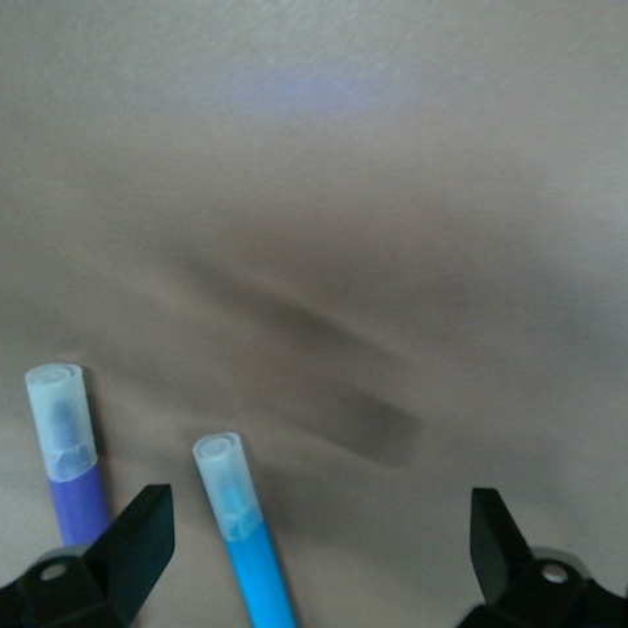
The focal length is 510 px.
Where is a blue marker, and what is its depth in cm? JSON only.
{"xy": [247, 548], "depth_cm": 17.6}
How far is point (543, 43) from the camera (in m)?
0.125
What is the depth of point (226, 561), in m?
0.192
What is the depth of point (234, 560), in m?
0.177
